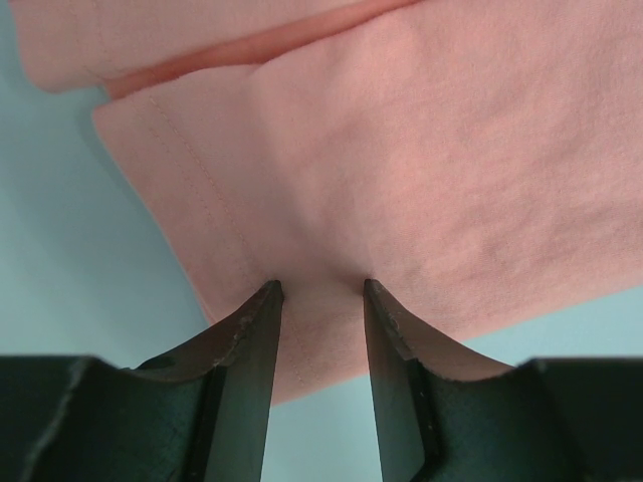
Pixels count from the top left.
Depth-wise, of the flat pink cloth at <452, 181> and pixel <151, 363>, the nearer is pixel <151, 363>.
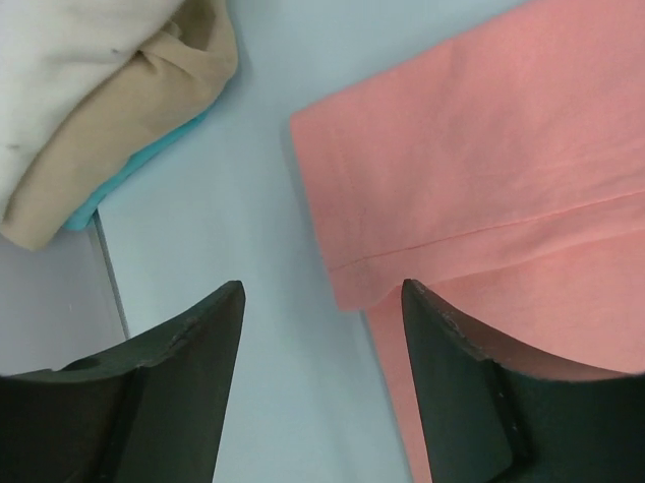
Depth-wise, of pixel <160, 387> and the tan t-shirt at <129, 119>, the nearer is pixel <160, 387>.
